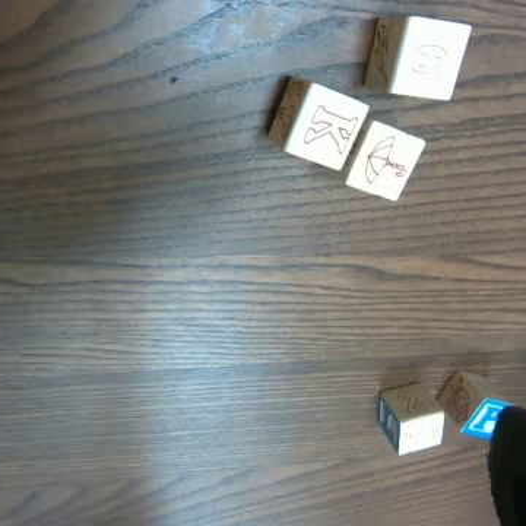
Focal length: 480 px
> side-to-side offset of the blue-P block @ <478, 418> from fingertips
0.157 metres right, roughly.
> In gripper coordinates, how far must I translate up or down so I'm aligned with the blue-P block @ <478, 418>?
It's 0.151 metres down.
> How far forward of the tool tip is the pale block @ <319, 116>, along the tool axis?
Roughly 0.135 metres ahead of the tips.
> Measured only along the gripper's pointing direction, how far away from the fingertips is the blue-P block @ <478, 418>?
Still 0.159 metres.
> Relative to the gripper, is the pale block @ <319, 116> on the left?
nope
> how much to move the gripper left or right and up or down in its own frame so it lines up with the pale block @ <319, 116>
The gripper should go 0.035 metres right and 0.040 metres up.
